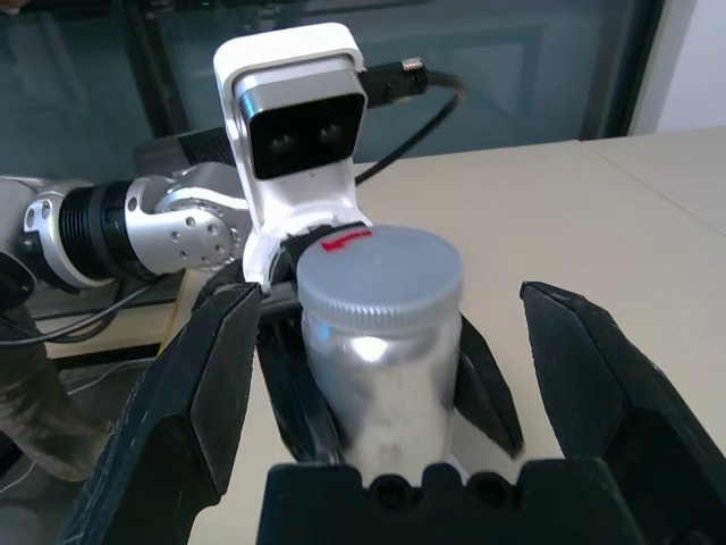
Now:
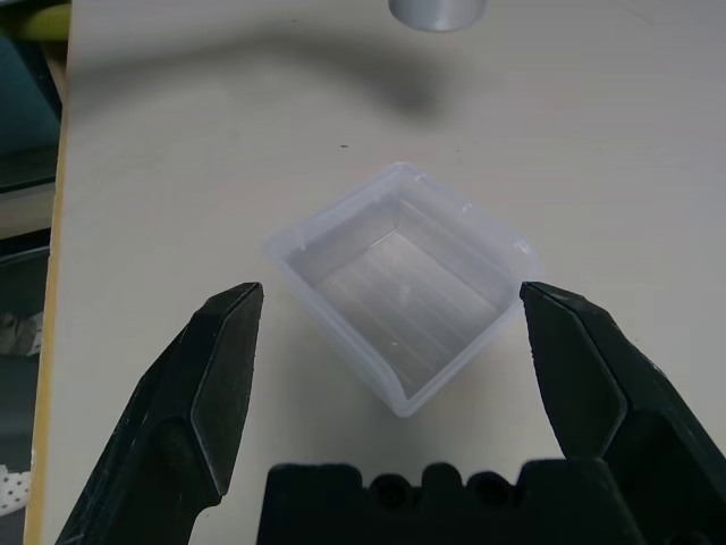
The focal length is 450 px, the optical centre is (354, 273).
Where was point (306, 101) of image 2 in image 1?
hidden
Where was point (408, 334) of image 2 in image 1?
out of view
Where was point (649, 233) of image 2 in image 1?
out of view
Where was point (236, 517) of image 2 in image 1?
out of view
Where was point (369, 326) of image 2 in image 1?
out of view
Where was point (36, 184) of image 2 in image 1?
[162, 300]
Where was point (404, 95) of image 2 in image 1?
[474, 326]
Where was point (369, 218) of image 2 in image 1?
hidden
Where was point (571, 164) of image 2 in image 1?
hidden
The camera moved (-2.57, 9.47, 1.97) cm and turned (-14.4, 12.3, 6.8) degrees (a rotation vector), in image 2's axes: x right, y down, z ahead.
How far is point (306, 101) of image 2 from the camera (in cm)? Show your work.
Match in image 1: hidden, so can't triangulate
Depth by eye ≈ 39.4 cm
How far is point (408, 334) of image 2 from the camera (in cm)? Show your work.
Match in image 1: out of view, so can't triangulate
Depth by eye ≈ 23.7 cm
